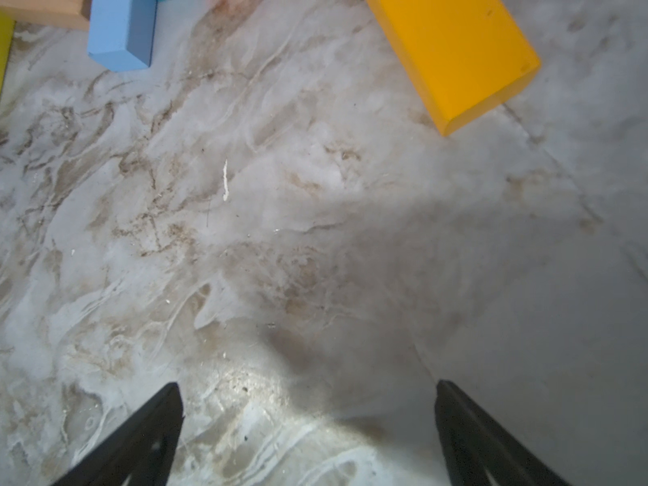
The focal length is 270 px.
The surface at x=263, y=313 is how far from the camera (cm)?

12.2 cm.

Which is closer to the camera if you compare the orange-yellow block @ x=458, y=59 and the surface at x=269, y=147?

The orange-yellow block @ x=458, y=59.

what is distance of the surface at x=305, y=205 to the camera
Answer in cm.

11.8 cm.

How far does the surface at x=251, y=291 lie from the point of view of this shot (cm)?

12.3 cm.

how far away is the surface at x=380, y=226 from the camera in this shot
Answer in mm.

110 mm.

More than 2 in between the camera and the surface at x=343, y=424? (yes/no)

Yes.

